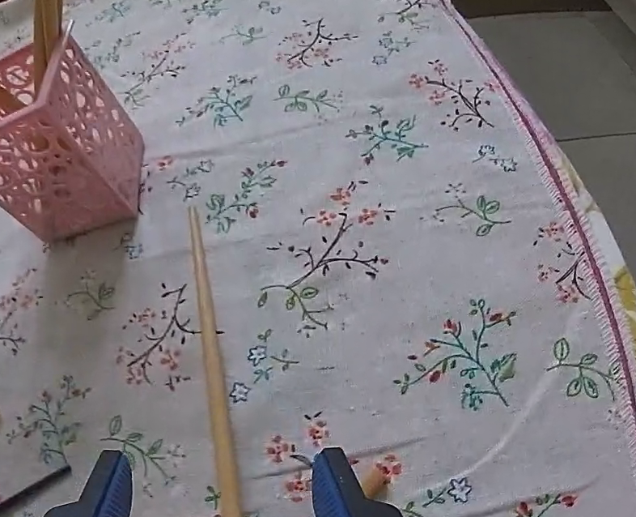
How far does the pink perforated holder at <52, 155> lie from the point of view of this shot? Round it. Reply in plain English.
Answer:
The camera is 22cm from the pink perforated holder at <52, 155>.
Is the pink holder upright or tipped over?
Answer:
The pink holder is standing upright.
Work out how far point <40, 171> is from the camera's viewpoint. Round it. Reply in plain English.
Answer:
22cm, roughly.
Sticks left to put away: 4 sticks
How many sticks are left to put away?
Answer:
4 sticks
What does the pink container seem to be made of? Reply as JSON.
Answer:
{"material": "plastic"}
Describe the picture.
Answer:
A gripper reaches over a flower-patterned cloth with a long thin wooden stick lying on it and a pink perforated holder containing more sticks at the upper left.
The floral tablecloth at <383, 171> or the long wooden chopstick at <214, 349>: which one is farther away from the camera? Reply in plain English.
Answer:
I think the floral tablecloth.
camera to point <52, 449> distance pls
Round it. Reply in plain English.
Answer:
I'd estimate 21cm.
